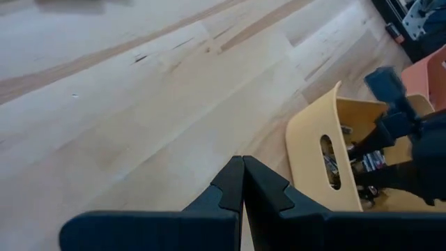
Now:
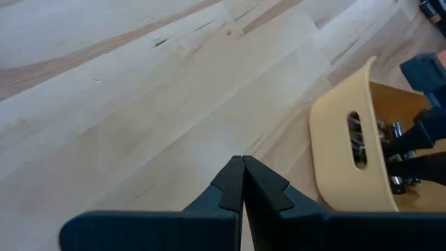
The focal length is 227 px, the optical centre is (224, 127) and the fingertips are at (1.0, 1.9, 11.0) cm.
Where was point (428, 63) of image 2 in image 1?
[388, 76]
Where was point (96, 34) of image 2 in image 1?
[76, 50]
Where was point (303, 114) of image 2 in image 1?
[279, 127]
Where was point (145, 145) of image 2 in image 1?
[124, 158]
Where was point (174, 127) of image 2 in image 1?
[154, 140]
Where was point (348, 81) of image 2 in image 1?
[320, 102]
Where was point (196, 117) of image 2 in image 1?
[175, 130]
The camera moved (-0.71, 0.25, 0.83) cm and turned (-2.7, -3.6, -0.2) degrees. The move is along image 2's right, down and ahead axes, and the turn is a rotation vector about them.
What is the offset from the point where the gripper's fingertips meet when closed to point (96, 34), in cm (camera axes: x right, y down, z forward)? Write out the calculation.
Same point in image 1: (76, 50)
Lens distortion: small
Corrected for the turn = (76, 50) rotated by (2.7, 3.6, 0.2) degrees = (94, 41)
Shift in y = 41 - 34 = 7 px, too small to triangulate
Depth ~ 17.7 cm
Right of the camera ~ -10.2 cm
Down from the camera ~ -7.3 cm
Offset = (right, down, depth) - fingertips = (-10.2, -7.3, 17.7) - (1.0, 1.9, 11.0) = (-11.2, -9.2, 6.7) cm
Between the fingers? no
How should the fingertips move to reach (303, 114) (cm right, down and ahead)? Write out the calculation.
Same point in image 1: (279, 127)
Lens distortion: small
Corrected for the turn = (279, 127) rotated by (2.7, 3.6, 0.2) degrees = (294, 116)
Shift in x = 294 - 303 = -9 px, too small to triangulate
Depth ~ 24.8 cm
Right of the camera = (x - centre x) * depth / focal length = (303 - 224) * 24.8 / 227 = 8.6 cm
Down from the camera = (y - centre y) * depth / focal length = (114 - 127) * 24.8 / 227 = -1.4 cm
Offset = (right, down, depth) - fingertips = (8.6, -1.4, 24.8) - (1.0, 1.9, 11.0) = (7.6, -3.3, 13.8) cm
Between the fingers? no
